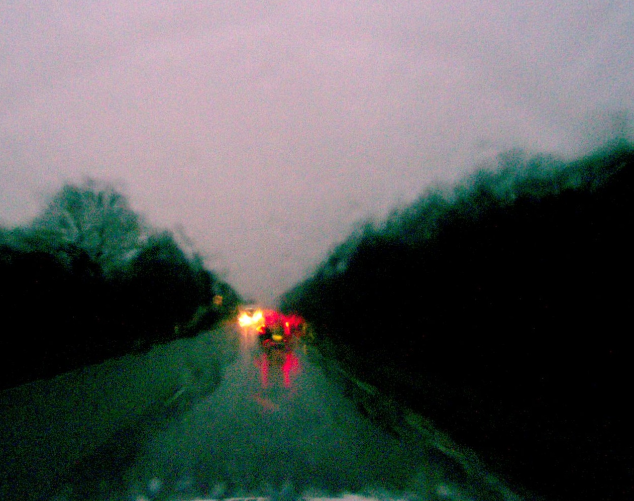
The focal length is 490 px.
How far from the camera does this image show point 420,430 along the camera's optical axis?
6.45m

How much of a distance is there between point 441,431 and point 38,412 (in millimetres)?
6252

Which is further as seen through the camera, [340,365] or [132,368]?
[340,365]

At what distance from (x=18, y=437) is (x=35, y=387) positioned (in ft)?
17.3

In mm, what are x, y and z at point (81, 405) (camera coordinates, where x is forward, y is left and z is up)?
(7600, 3979, -2580)

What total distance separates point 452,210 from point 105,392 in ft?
71.5

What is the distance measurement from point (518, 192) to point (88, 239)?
2822 cm

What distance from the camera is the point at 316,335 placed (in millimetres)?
34305

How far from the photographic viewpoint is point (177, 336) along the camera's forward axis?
33.2 meters

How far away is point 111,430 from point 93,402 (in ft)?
8.40

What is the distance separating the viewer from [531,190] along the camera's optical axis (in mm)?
16600

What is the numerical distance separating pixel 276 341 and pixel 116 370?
10.7 m

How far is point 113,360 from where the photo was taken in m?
16.9

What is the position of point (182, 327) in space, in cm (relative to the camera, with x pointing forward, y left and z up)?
(3359, 967, -544)

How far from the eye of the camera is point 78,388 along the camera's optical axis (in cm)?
1004

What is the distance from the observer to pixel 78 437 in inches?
229

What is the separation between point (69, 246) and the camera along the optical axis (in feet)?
88.8

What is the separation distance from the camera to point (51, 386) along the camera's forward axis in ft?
32.9

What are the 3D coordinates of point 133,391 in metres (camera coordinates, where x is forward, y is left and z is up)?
(9.45, 3.80, -2.88)
